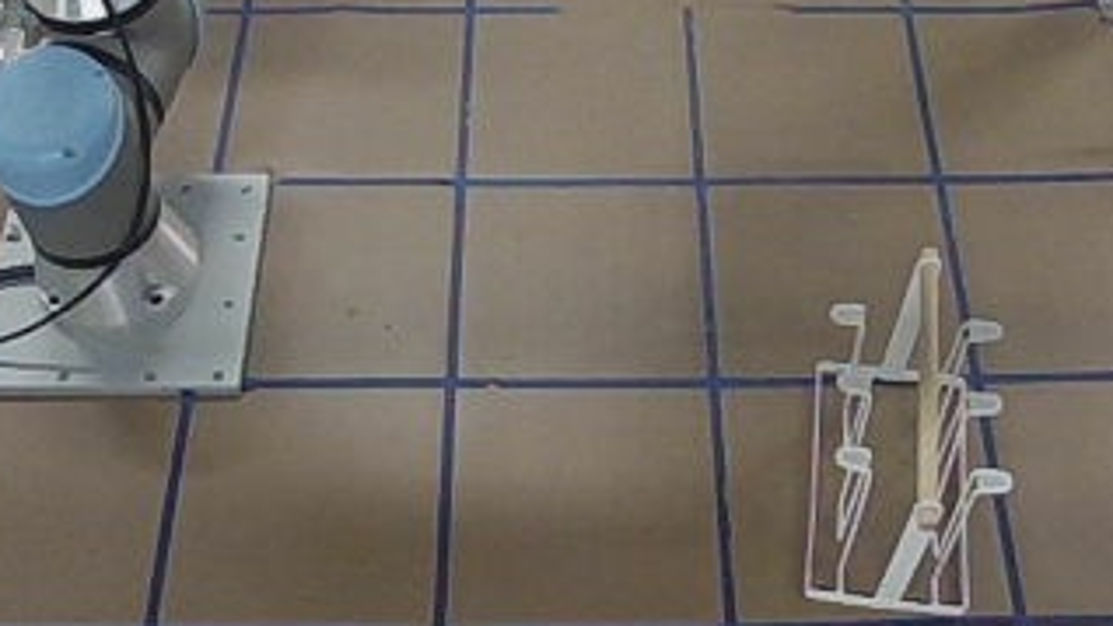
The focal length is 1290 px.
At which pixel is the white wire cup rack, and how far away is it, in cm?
(890, 452), 113.8 cm
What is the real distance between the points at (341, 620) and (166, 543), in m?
0.171
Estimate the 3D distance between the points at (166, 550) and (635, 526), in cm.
40.0
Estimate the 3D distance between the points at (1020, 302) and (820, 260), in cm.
19.0
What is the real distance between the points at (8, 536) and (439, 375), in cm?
39.5
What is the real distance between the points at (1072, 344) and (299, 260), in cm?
73.5
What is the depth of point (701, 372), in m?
1.186
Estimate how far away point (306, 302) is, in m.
1.229
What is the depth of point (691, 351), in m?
1.192
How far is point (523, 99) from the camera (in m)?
1.356
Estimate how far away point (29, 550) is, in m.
1.097
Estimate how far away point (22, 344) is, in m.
1.182
